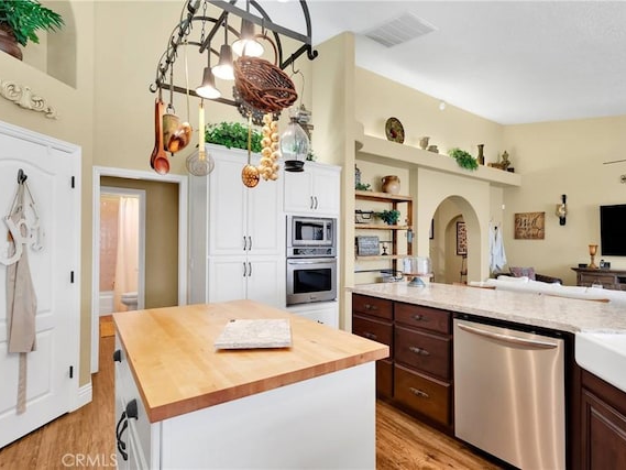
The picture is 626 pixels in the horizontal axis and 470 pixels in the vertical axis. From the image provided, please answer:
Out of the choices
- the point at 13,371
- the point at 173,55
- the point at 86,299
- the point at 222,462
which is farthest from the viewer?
the point at 86,299

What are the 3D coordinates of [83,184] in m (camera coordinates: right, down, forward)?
(-1.93, -0.42, 2.83)

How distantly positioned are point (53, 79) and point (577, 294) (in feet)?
14.3

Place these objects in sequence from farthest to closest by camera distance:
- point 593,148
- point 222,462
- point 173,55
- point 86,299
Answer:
point 593,148 > point 86,299 > point 173,55 > point 222,462

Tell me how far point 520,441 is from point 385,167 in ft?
12.4

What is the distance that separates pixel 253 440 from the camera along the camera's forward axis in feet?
3.44

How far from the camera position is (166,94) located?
349cm

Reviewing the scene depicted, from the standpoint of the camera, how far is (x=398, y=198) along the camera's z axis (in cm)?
499

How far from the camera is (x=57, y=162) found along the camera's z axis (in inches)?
103

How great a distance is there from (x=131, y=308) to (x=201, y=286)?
3094 mm

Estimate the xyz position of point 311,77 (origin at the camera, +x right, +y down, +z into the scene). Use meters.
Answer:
(-0.02, -2.05, 4.50)

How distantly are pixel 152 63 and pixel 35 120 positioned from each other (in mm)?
1352

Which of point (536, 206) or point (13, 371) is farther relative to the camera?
point (536, 206)

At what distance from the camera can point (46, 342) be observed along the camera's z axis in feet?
8.33

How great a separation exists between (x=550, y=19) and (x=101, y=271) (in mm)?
7266

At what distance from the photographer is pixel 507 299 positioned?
2.50 metres

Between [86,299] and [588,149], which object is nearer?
[86,299]

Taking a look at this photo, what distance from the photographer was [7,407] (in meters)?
2.28

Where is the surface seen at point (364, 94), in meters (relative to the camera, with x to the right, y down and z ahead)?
(0.72, -1.97, 4.84)

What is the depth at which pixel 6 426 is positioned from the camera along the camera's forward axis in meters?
2.26

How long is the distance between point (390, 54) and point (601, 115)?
421 cm

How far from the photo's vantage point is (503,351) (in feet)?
6.76

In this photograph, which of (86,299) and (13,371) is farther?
(86,299)
